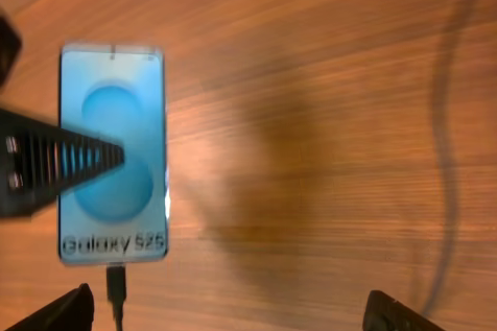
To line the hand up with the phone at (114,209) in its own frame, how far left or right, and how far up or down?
left 2.9 inches, down 1.4 inches
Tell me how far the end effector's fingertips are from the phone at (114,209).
5.7 inches
